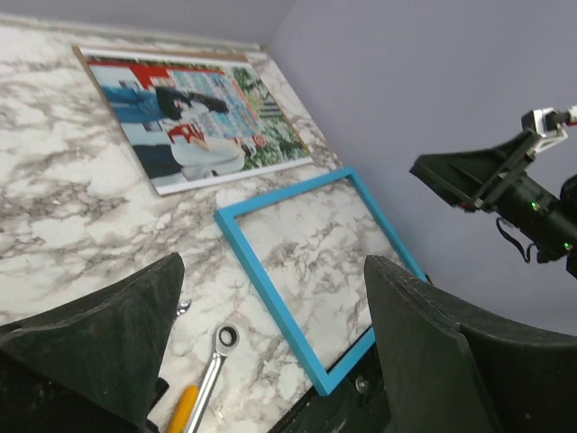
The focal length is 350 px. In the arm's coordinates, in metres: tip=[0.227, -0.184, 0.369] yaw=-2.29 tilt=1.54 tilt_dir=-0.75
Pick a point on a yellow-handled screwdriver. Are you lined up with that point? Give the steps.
Yellow-handled screwdriver: pixel (187, 400)
Spot straight below the gripper: (100, 400)
Gap right in the image: about 0.093 m
Gap up in the image: about 0.008 m
Image right, in the arm's axes = (cos(yaw), sin(yaw)) = (cos(-2.29), sin(-2.29)) = (-0.659, -0.752)
Image up, in the arm's axes = (-sin(yaw), cos(yaw)) = (0.752, -0.659)
Move = gap right * image right + gap up * image up = 0.093 * (-0.659, -0.752) + 0.008 * (0.752, -0.659) = (-0.055, -0.075) m
Target = tip + move = (0.227, -0.184) + (-0.055, -0.075) = (0.172, -0.259) m
Length of the move = sqrt((-0.055)^2 + (-0.075)^2) = 0.093 m
Lined up (within 0.02 m)? 0.093 >= 0.02, so no
